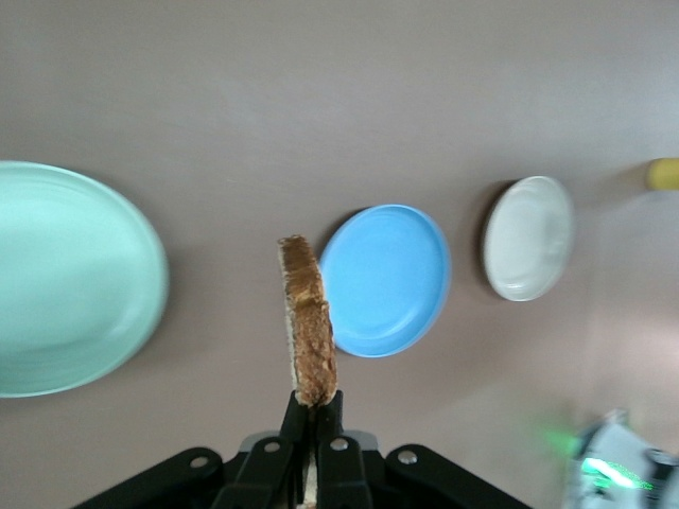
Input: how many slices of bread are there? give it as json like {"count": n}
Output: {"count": 1}
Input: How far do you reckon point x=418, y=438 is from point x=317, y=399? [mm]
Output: 569 mm
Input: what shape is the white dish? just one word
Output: round
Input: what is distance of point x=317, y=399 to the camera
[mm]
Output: 145 mm
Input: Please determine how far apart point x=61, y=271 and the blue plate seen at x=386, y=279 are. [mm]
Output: 360 mm
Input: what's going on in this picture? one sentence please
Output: a black gripper is holding a slice of bread above a plain greyish surface with some round dishes on it, plus a yellow object and a device with a green light near the right edge.
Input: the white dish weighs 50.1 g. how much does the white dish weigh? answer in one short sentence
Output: the white dish weighs 50.1 g.
